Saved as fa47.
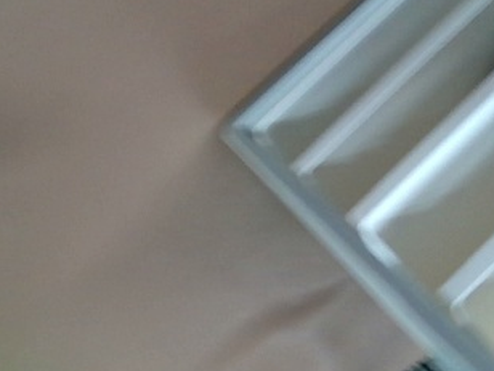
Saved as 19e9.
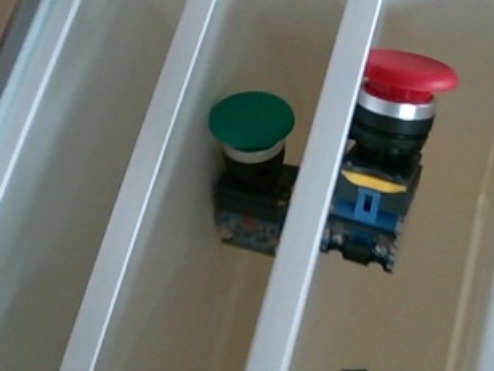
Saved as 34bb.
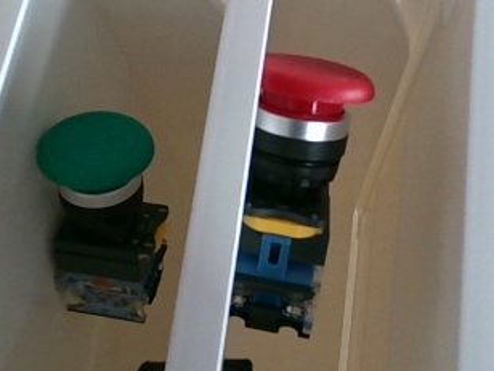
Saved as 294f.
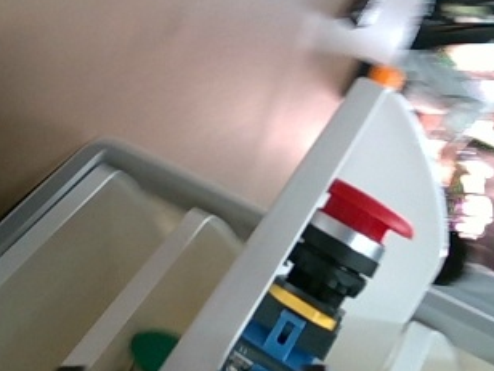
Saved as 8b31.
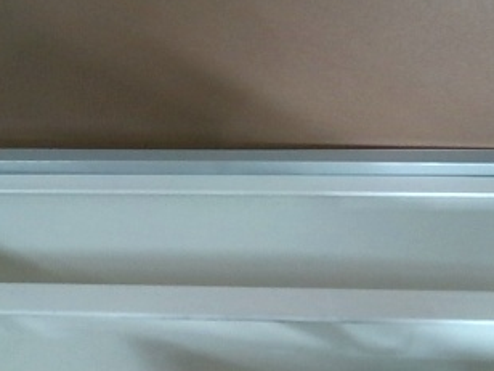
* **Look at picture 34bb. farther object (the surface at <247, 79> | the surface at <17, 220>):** the surface at <17, 220>
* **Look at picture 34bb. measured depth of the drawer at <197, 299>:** 14.3cm
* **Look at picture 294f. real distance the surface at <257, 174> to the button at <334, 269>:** 56.8cm
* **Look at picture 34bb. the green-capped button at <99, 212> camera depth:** 20.6cm
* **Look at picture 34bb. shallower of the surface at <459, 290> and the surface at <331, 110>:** the surface at <459, 290>
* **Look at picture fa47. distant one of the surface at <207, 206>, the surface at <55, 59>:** the surface at <207, 206>
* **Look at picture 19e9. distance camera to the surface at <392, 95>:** 22.0cm
